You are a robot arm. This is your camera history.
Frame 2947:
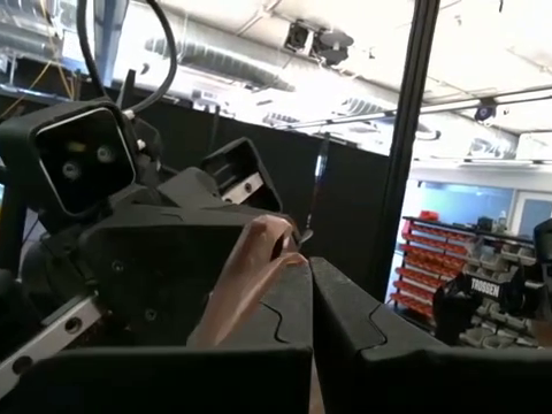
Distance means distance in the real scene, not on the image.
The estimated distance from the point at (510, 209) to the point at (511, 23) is 9.0 ft.
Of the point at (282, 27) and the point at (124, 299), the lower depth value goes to the point at (124, 299).
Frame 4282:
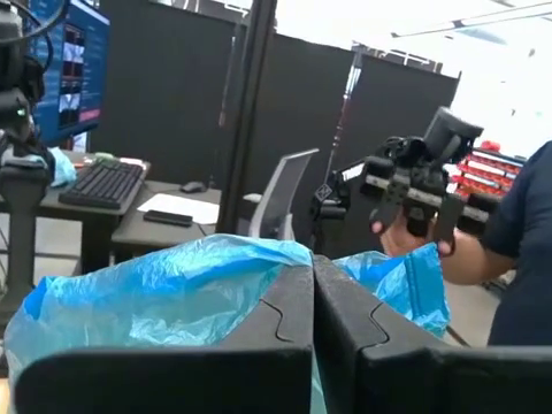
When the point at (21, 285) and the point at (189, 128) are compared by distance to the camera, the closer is the point at (21, 285).
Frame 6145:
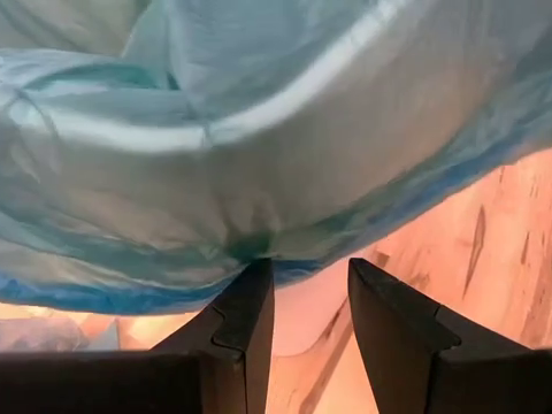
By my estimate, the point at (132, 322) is 1.1 ft from the camera.
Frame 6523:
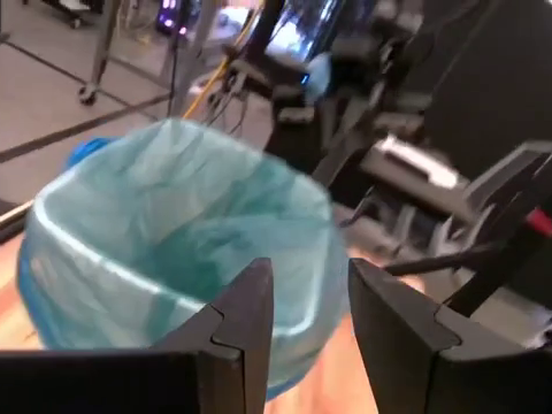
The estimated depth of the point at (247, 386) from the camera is 0.2 ft.
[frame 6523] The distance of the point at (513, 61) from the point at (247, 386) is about 8.3 ft.
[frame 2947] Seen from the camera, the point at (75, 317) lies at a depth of 0.5 ft.
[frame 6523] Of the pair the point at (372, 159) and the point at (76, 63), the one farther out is the point at (76, 63).
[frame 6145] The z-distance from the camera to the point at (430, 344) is 0.2 ft.
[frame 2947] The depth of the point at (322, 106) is 16.1 ft.
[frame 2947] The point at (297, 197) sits 8.6 ft from the camera.
